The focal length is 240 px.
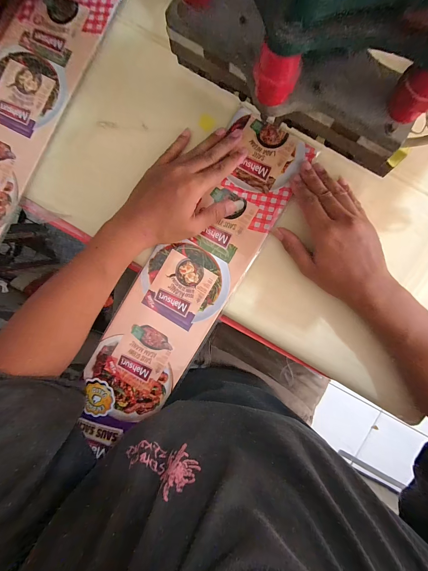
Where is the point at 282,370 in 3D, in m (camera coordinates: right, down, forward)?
(0.136, 0.169, 0.467)

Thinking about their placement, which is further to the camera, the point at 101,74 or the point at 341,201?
the point at 101,74

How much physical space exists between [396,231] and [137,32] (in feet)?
1.49

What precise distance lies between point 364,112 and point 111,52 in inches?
13.81

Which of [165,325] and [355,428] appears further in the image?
[355,428]

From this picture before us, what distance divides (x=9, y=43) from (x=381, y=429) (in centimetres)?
158.1

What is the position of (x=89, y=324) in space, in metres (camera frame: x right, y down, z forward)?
(-0.168, 0.054, 0.327)

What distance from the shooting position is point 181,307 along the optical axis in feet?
1.10

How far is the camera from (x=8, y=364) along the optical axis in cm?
27.5

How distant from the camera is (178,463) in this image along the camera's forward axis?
0.721 feet

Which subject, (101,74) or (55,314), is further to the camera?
(101,74)

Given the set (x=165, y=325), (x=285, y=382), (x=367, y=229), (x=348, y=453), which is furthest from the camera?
(x=348, y=453)

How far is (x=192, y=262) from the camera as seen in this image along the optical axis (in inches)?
13.24

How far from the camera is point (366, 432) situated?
1066 millimetres

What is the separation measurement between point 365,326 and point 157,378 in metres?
0.29

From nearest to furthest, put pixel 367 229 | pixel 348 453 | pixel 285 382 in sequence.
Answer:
1. pixel 367 229
2. pixel 285 382
3. pixel 348 453

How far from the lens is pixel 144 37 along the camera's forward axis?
357mm

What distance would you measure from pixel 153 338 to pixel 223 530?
0.22 metres

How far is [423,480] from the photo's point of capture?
0.27 metres

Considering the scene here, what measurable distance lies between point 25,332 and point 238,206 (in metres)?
0.31

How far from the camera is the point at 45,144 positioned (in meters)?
0.35

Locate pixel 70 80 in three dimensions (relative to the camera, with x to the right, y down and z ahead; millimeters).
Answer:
(-199, -284, 352)

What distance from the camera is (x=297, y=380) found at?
0.47 m
